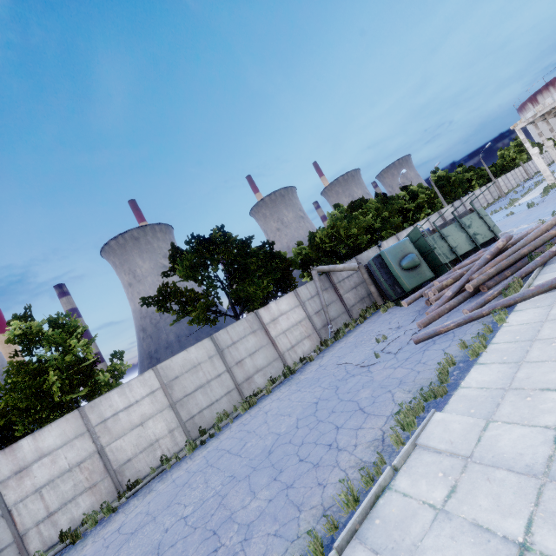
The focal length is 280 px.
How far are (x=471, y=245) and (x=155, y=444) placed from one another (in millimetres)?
20789

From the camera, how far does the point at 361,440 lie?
6.45m

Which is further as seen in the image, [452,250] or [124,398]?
[452,250]

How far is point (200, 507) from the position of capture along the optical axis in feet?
23.8

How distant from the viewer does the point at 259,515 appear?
586 centimetres

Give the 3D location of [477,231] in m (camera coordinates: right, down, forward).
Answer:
(13.00, -3.03, 18.12)

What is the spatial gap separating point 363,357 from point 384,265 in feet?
25.8

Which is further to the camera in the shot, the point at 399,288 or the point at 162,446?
the point at 399,288

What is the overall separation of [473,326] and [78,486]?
49.4 feet

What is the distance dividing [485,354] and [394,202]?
1051 inches

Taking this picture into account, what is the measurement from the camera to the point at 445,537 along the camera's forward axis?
3.65 meters

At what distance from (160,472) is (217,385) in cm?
391

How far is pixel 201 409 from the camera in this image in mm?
12844

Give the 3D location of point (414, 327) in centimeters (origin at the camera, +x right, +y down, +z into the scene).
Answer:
(566, 207, 1151)

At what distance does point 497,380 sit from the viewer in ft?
19.7

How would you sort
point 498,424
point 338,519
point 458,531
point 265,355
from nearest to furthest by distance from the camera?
point 458,531, point 338,519, point 498,424, point 265,355

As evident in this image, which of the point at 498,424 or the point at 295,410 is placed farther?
the point at 295,410

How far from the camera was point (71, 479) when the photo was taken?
10234mm

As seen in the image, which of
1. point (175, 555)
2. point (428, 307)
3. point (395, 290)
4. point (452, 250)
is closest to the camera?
point (175, 555)

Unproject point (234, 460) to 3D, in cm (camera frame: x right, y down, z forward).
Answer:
(-135, 572, 874)

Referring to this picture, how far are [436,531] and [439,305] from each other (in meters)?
9.25

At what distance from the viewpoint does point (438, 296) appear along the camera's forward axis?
1207cm

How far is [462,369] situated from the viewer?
7.07 metres
